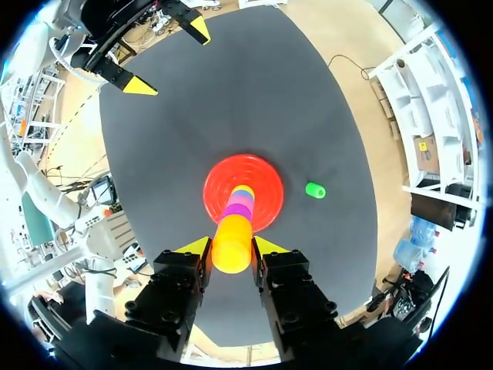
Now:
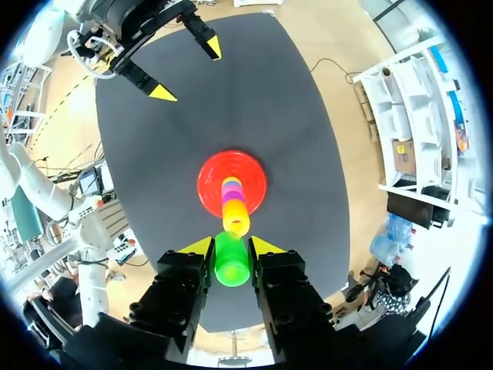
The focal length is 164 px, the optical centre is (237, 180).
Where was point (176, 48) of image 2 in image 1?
[176, 49]
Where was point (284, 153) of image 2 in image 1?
[302, 155]
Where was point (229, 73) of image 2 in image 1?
[233, 69]
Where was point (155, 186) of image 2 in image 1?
[159, 195]
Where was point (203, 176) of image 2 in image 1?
[210, 184]
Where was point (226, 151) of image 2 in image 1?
[235, 155]
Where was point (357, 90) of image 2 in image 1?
[373, 86]
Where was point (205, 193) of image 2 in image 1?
[212, 202]
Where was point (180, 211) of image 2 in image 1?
[186, 223]
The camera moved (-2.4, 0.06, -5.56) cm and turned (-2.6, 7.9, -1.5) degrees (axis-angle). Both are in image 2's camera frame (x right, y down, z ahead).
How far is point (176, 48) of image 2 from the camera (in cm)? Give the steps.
In image 1: (176, 49)
Lens distortion: too large to triangulate
Estimated depth ≈ 34.1 cm
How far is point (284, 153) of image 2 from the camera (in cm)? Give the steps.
In image 1: (302, 155)
Lens distortion: too large to triangulate
Estimated depth ≈ 40.6 cm
